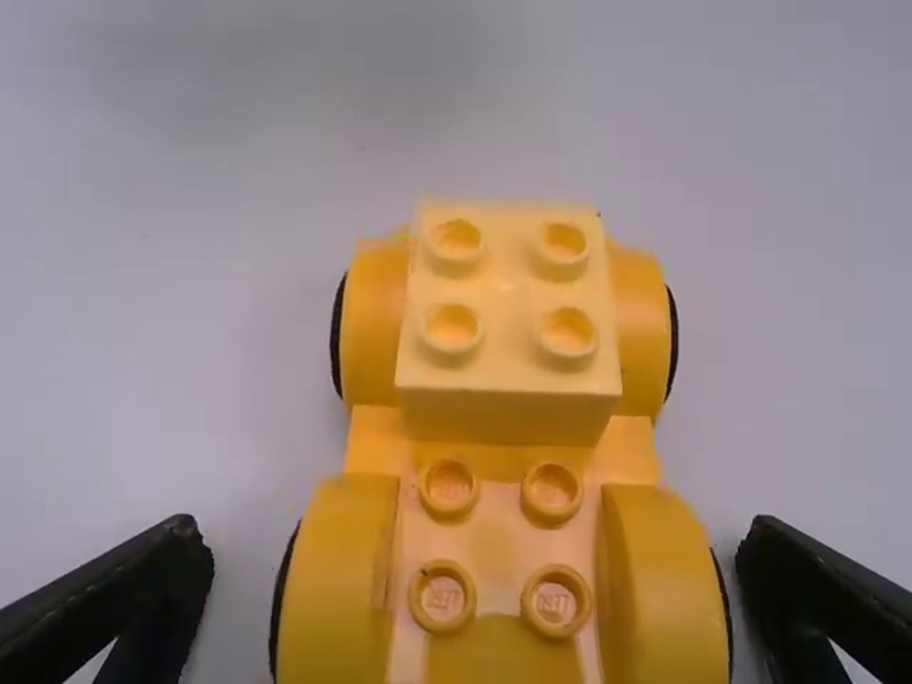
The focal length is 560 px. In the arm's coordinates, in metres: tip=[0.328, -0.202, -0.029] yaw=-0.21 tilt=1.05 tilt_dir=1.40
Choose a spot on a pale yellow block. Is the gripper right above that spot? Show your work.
Pale yellow block: pixel (508, 327)
Going straight down, the gripper lands at: (471, 549)
Offset right in the picture ≈ 0.007 m
Offset up in the picture ≈ 0.024 m
Picture right, in the arm's axes = (cos(yaw), sin(yaw)) = (cos(-0.21), sin(-0.21)) = (0.978, -0.208)
Picture up, in the arm's axes = (-sin(yaw), cos(yaw)) = (0.208, 0.978)
Move = offset right × picture right + offset up × picture up = 0.007 × (0.978, -0.208) + 0.024 × (0.208, 0.978) = (0.012, 0.022) m
New position = tip + move = (0.328, -0.202) + (0.012, 0.022) = (0.340, -0.180) m
Distance to move = √(0.012² + 0.022²) = 0.025 m
Lined up (within 0.02 m)? 0.025 ≥ 0.02, so no
